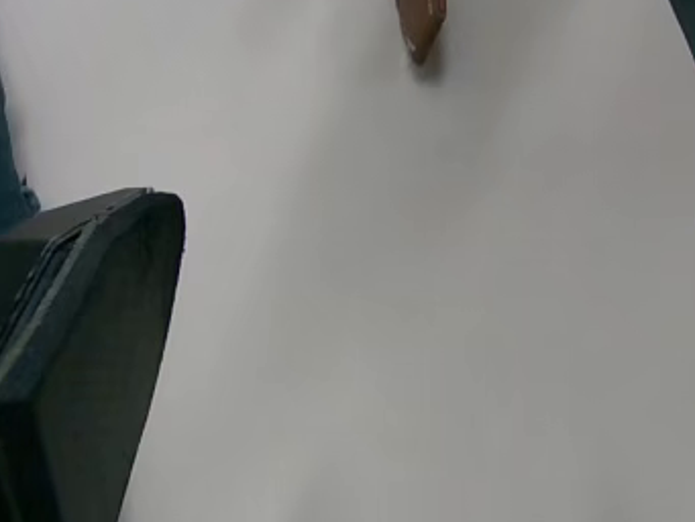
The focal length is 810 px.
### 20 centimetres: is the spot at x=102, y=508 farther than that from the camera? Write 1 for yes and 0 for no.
0

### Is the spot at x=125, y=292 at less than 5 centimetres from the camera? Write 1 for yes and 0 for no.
0

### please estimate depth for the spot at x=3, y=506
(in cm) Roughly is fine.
6 centimetres or so.

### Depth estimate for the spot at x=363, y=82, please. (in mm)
The spot at x=363, y=82 sits about 299 millimetres away.

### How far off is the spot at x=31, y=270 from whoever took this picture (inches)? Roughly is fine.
3 inches.

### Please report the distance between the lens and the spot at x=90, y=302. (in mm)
About 70 millimetres.

